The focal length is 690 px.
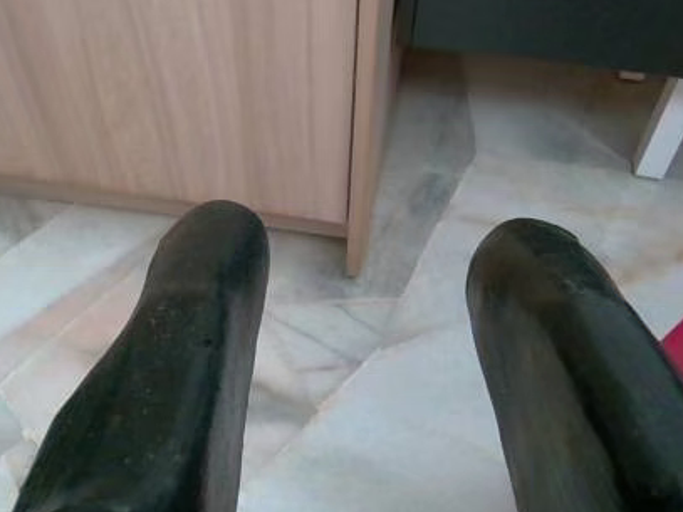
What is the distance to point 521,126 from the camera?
102.0cm

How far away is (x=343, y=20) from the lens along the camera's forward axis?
22.00 inches

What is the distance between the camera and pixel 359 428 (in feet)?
2.266

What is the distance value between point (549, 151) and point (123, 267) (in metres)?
0.610

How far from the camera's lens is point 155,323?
69mm

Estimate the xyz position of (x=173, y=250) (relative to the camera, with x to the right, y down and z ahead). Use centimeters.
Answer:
(-2.2, -0.1, 8.9)

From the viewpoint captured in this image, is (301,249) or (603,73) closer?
(301,249)

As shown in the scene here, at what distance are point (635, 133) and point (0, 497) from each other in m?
0.943

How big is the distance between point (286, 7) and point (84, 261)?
1.405 ft

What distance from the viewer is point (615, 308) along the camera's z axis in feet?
0.253

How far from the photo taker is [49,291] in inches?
30.94

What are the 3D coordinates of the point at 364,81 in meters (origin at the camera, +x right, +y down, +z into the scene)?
(0.021, -0.157, 0.604)

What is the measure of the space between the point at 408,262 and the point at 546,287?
0.756 m

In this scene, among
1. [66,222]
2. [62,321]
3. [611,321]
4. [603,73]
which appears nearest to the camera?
[611,321]

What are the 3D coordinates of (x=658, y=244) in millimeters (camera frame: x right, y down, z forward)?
(403, -16, 874)

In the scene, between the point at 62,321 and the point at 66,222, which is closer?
the point at 62,321

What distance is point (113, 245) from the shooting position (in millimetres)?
836

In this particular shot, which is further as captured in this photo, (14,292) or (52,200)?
(52,200)

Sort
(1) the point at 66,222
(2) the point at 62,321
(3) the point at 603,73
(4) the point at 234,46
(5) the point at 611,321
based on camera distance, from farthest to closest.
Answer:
1. (3) the point at 603,73
2. (1) the point at 66,222
3. (2) the point at 62,321
4. (4) the point at 234,46
5. (5) the point at 611,321

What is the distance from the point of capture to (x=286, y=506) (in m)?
0.637

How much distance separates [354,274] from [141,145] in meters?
0.286

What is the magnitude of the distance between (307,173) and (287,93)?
0.101 metres

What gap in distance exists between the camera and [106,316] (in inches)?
30.16
